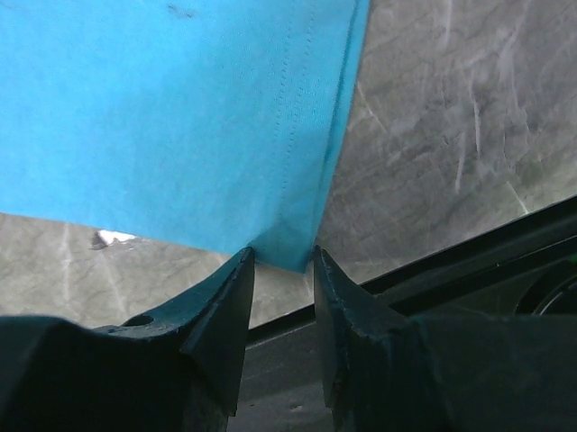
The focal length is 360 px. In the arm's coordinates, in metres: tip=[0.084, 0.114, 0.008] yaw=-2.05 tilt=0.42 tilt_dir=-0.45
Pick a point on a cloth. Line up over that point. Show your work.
Cloth: at (183, 123)
Where the gripper would land: (283, 254)
Error right in the picture ≈ -0.035 m
Error up in the picture ≈ 0.056 m
Picture right, in the arm's axes = (cos(yaw), sin(yaw)) = (cos(-2.05), sin(-2.05)) = (-0.461, -0.887)
Picture up, in the arm's axes = (-sin(yaw), cos(yaw)) = (0.887, -0.461)
Move = error right × picture right + error up × picture up = -0.035 × (-0.461, -0.887) + 0.056 × (0.887, -0.461) = (0.066, 0.005) m
Goal = tip + move = (0.084, 0.114) + (0.066, 0.005) = (0.150, 0.119) m
Length of the move = √(0.066² + 0.005²) = 0.066 m
Lined up before the move (within 0.02 m)? 0.066 ≥ 0.02, so no
